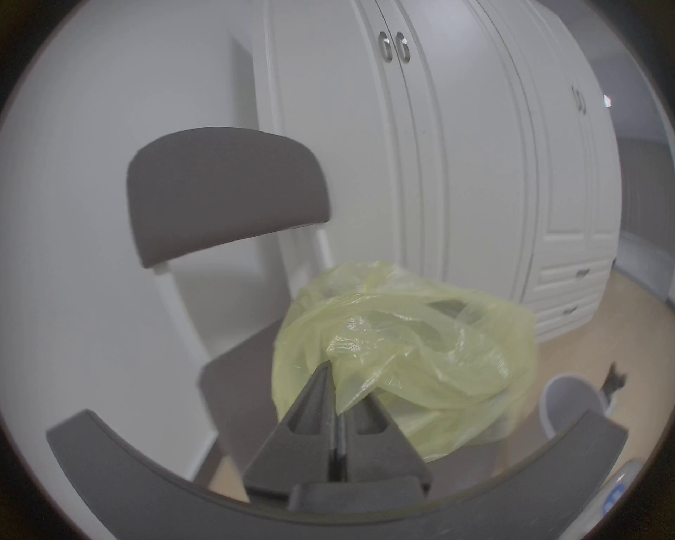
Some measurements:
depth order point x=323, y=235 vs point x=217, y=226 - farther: point x=323, y=235
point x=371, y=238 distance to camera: 471 mm
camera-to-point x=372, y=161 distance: 398 mm
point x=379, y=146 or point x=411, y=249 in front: point x=379, y=146
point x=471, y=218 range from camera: 409 mm
